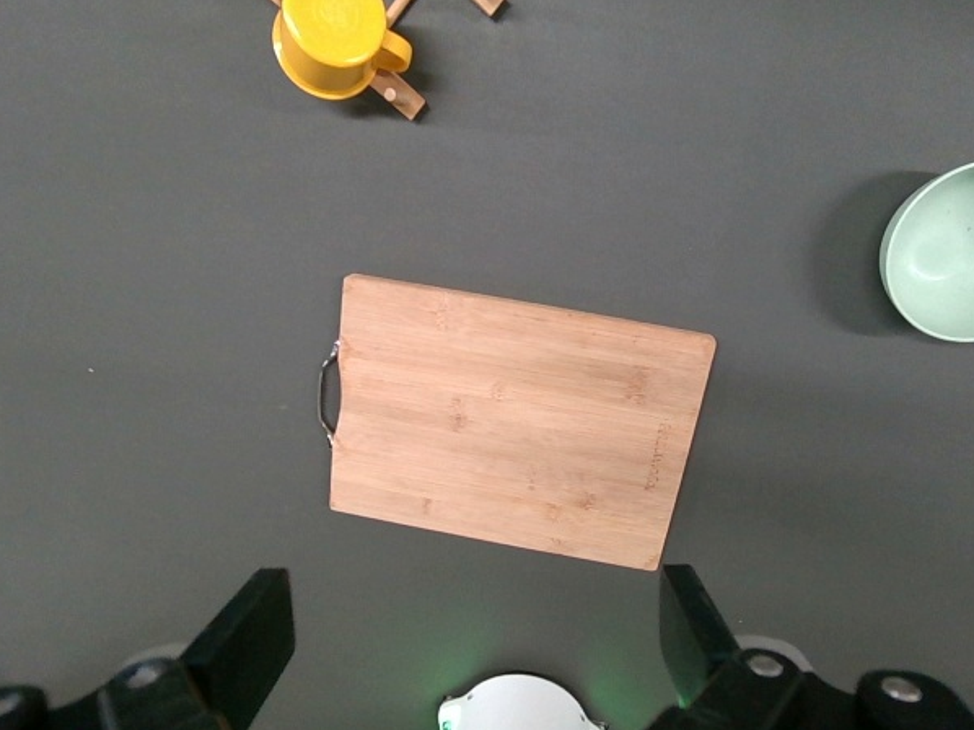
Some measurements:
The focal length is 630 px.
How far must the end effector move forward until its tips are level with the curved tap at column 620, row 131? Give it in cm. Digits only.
no curved tap visible

Point to the cutting board, then give the depth in cm.
column 517, row 442, 58.8 centimeters

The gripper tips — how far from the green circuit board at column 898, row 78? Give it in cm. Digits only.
no green circuit board visible

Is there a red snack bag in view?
no

